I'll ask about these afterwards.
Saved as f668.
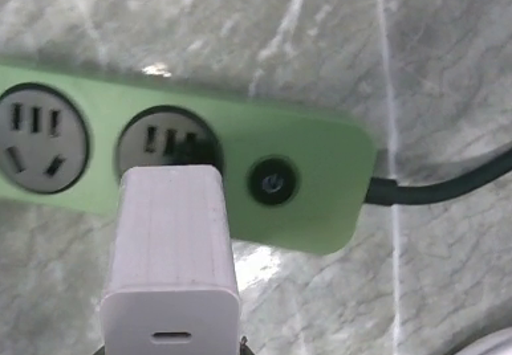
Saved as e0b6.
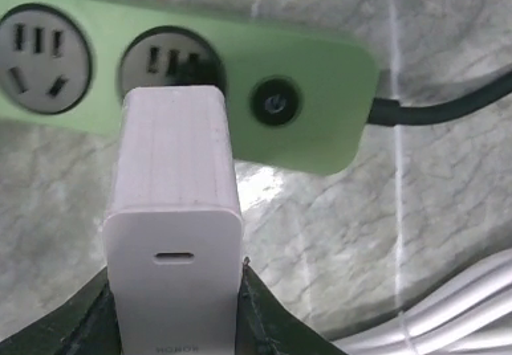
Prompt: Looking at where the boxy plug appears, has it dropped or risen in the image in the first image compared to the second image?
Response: Dropped

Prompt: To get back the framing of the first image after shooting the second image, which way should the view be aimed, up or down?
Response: Up

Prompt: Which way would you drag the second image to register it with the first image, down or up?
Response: Down

